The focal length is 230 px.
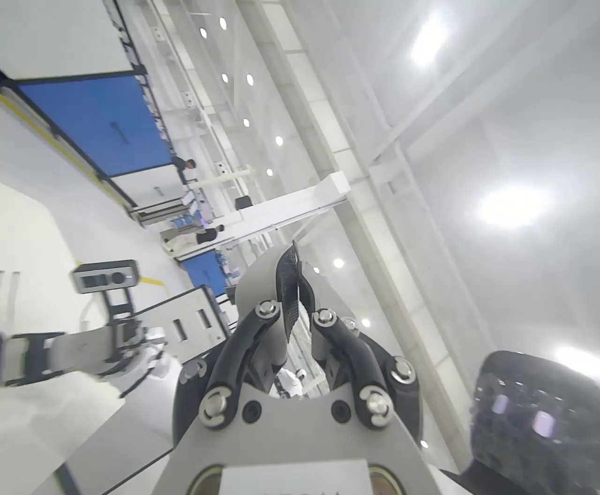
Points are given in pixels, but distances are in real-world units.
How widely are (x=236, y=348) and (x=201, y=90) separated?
19.331 feet

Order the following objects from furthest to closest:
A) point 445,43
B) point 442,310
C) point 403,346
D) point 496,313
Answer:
point 403,346, point 442,310, point 496,313, point 445,43

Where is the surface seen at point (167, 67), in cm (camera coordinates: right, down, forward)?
(-235.9, -353.4, 378.5)

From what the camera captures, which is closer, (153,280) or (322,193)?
(153,280)

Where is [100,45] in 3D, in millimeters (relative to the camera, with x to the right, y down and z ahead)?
(-1468, -1614, 1507)

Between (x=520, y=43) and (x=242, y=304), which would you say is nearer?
(x=242, y=304)

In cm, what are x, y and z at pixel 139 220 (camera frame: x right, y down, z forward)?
(-241.6, -63.9, 323.0)

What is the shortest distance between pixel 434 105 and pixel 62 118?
12.033 feet

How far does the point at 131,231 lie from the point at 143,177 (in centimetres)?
73.7

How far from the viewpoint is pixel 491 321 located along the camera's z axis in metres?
2.58

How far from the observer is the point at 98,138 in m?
2.10

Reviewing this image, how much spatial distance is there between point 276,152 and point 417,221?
2.86 m

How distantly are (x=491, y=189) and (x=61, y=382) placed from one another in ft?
10.46

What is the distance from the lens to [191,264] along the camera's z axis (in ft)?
13.30

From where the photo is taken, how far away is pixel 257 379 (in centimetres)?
8.1

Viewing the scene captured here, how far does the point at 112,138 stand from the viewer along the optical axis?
2151 mm

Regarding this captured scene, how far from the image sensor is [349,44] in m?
2.70

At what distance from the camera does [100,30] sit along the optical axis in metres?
1.43

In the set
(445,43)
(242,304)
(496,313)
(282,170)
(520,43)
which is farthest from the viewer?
(282,170)

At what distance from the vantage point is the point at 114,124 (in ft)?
6.70

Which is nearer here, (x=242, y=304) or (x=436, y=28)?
(x=242, y=304)

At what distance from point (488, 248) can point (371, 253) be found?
146.3 cm

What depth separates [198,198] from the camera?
403.6 centimetres
